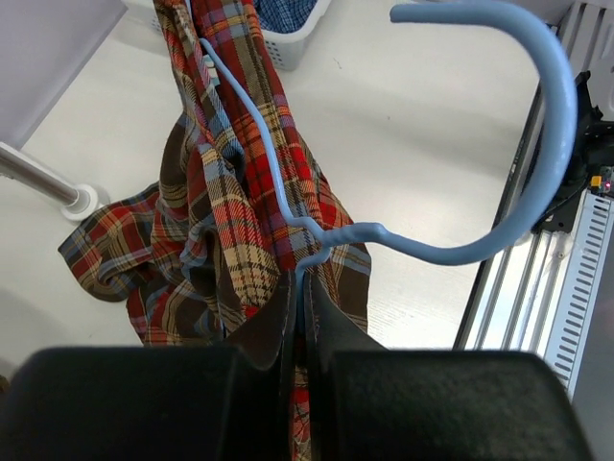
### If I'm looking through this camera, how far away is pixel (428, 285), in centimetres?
48.5 centimetres

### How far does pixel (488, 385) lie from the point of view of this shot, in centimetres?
3.2 centimetres

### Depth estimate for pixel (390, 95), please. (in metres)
0.580 metres

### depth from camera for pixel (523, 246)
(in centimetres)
49.3 centimetres

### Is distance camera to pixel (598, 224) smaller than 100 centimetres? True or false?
true

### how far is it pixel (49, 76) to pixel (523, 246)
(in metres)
0.778 metres

